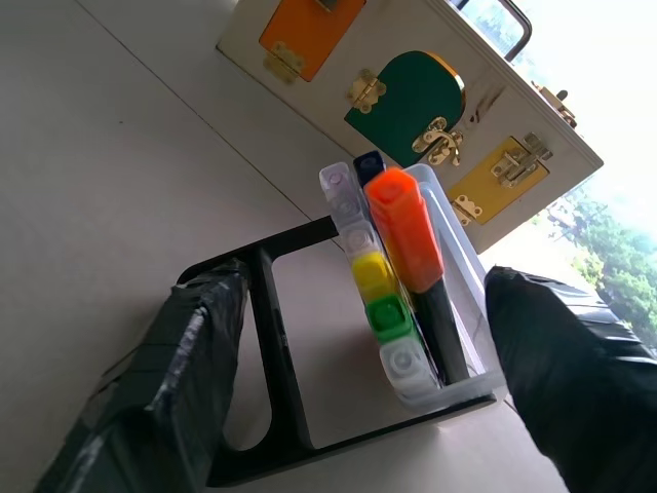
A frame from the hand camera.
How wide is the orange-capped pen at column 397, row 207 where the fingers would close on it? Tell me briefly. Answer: The orange-capped pen at column 397, row 207: about 1.2 centimetres.
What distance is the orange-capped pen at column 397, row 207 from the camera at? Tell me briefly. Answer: 9.7 centimetres.
